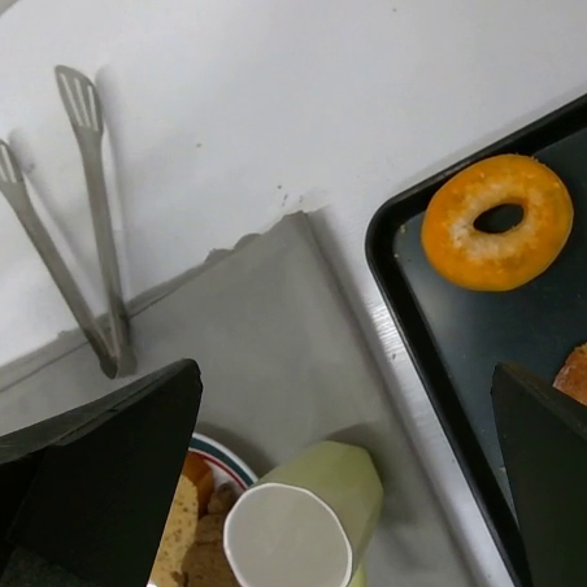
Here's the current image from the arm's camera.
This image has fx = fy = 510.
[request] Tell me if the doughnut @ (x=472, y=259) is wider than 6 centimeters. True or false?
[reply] True.
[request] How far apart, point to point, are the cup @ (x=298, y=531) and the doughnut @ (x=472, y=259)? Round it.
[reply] Roughly 20 centimeters.
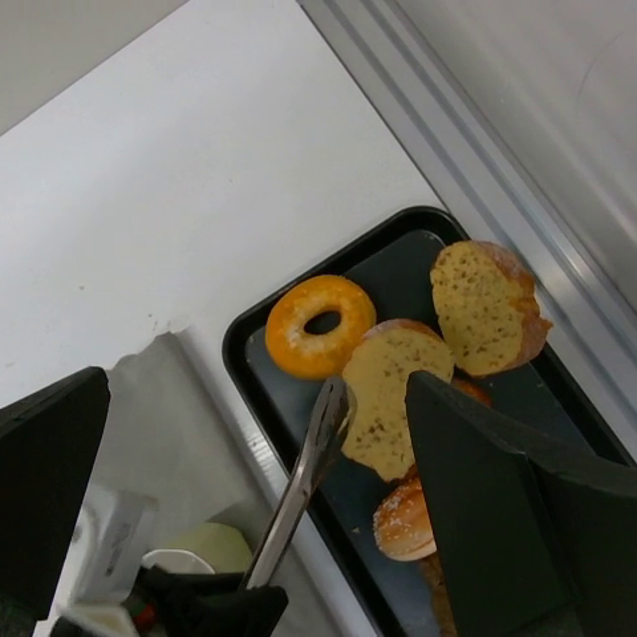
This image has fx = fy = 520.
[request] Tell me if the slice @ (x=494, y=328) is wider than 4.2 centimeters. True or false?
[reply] True.
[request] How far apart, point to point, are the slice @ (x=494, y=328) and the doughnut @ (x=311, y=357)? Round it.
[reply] Roughly 15 centimeters.
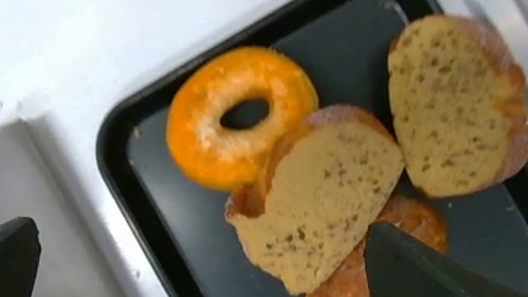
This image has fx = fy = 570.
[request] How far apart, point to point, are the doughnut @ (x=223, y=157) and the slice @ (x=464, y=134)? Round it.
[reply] Roughly 15 centimeters.
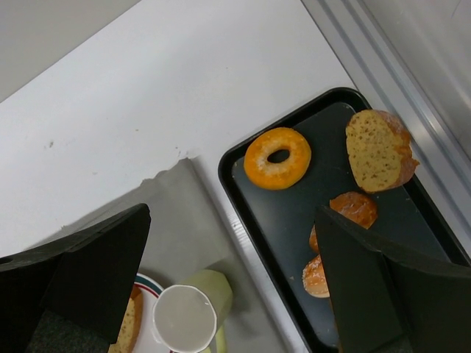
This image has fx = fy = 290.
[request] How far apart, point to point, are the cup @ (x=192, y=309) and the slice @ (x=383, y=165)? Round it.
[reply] Roughly 30 centimeters.
